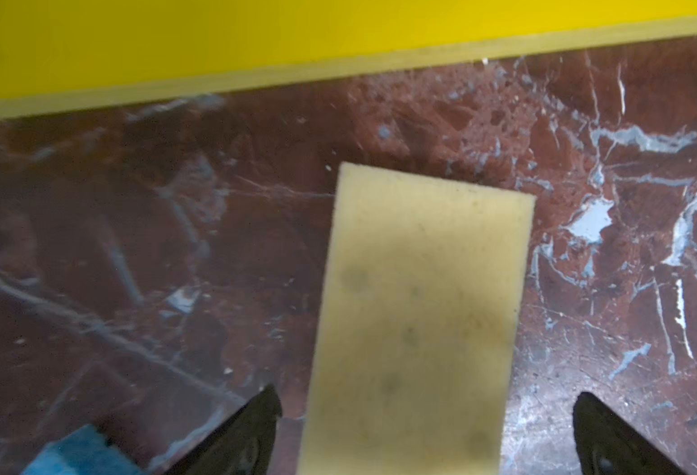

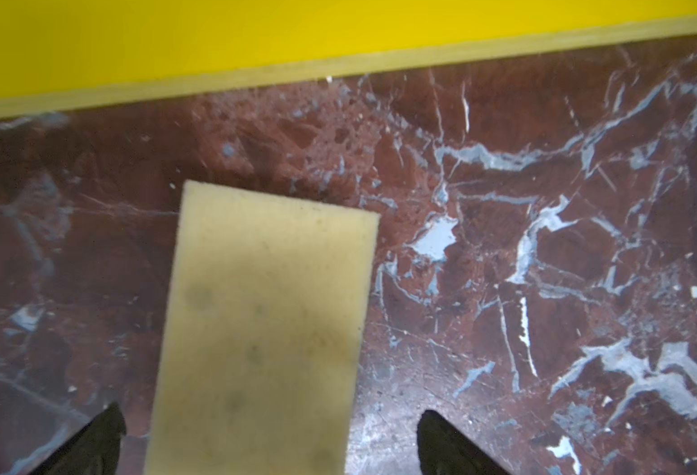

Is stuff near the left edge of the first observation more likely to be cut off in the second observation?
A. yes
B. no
A.

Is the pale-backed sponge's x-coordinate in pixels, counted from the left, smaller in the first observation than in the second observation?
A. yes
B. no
B.

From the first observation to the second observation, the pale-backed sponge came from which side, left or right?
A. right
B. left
A.

